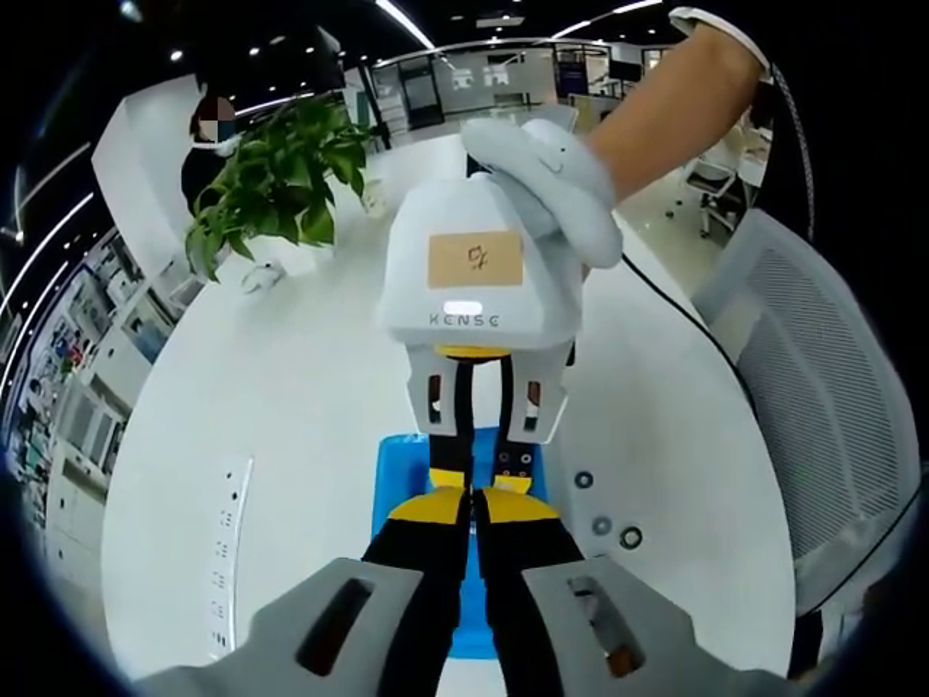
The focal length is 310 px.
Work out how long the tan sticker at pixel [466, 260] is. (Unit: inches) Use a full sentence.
Measured end to end, the tan sticker at pixel [466, 260] is approximately 1.0 in.
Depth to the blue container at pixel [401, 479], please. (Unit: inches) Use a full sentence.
The blue container at pixel [401, 479] appears at a camera distance of 9.2 in.
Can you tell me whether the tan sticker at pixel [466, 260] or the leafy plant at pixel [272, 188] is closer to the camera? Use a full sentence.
Looking at the tan sticker at pixel [466, 260] and the leafy plant at pixel [272, 188], the camera sits closer to the tan sticker.
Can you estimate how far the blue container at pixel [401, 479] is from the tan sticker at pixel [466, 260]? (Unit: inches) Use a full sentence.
The blue container at pixel [401, 479] lies at a distance from the tan sticker at pixel [466, 260] of about 8.2 in.
